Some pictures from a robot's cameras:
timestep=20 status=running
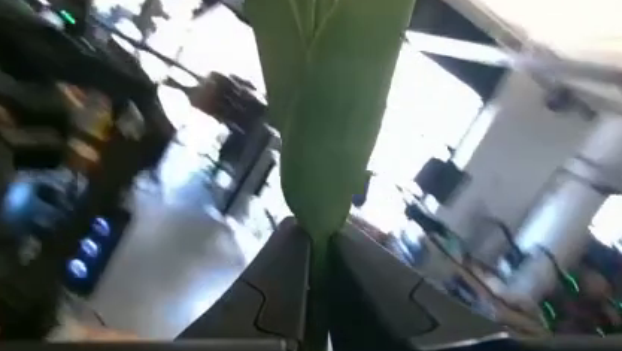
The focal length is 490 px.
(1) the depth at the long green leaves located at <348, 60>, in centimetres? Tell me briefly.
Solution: It's about 9.9 centimeters away.
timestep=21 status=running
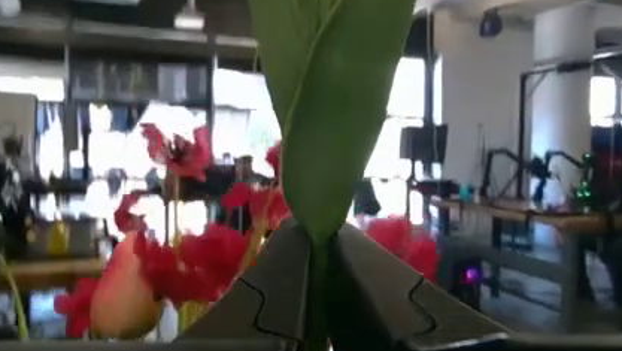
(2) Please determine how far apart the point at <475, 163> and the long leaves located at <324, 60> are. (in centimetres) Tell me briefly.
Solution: About 459.6 centimeters.
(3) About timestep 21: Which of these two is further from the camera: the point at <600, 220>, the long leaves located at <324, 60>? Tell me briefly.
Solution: That would be the point at <600, 220>.
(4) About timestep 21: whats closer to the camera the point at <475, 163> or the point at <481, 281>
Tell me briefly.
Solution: The point at <481, 281> is closer to the camera.
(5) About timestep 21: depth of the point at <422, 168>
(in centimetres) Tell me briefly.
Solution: 412.4 centimeters.
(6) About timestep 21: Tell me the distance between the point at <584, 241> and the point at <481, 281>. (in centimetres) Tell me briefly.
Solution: They're about 77.0 centimeters apart.
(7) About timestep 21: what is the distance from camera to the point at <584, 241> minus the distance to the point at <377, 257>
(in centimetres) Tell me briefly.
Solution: by 301.8 centimeters
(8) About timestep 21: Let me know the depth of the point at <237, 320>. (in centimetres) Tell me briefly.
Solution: The camera is 6.2 centimeters from the point at <237, 320>.
